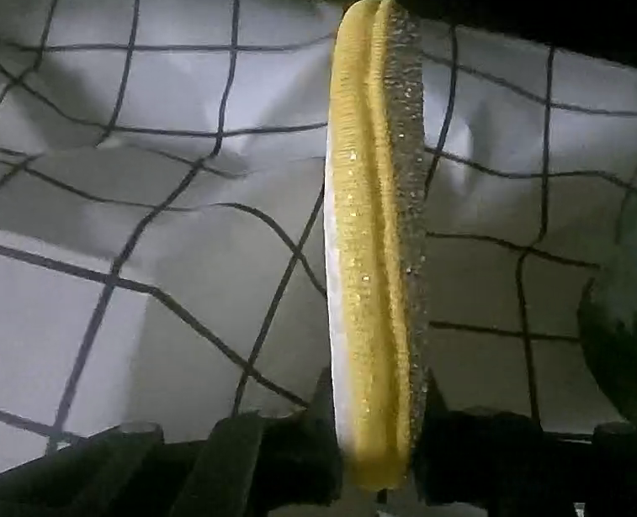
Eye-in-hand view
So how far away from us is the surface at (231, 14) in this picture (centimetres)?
24.8 cm
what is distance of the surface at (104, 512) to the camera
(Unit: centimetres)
7.3 cm
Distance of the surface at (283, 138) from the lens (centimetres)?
24.0 cm
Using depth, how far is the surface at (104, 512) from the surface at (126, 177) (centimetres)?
13.8 cm
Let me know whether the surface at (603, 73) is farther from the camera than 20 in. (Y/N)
N
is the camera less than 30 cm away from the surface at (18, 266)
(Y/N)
Y
